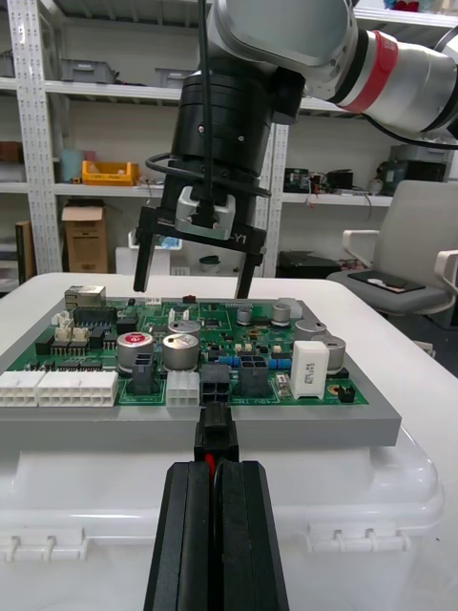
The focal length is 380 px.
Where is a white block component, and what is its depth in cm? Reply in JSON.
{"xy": [309, 368], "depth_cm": 16.7}
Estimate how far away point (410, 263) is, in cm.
191.7
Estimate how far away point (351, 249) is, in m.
2.091
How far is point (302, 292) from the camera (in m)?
0.869
